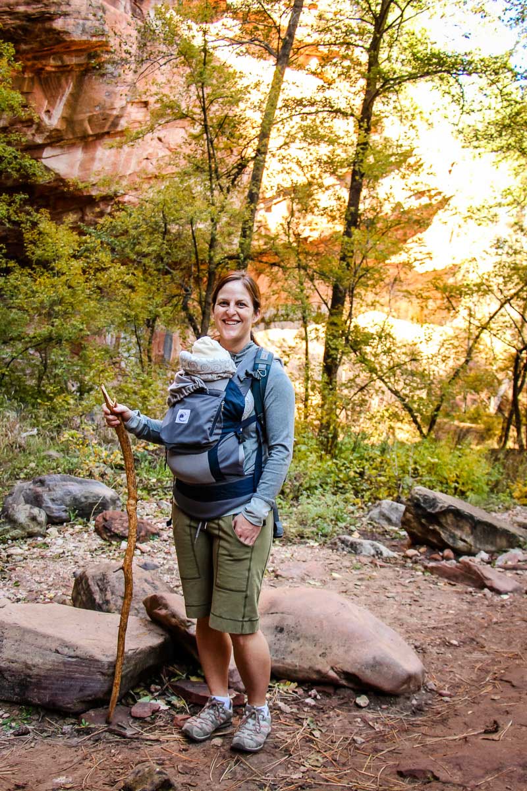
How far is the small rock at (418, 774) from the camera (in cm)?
234.8
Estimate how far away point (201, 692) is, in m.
2.947
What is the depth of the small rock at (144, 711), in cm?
280.1
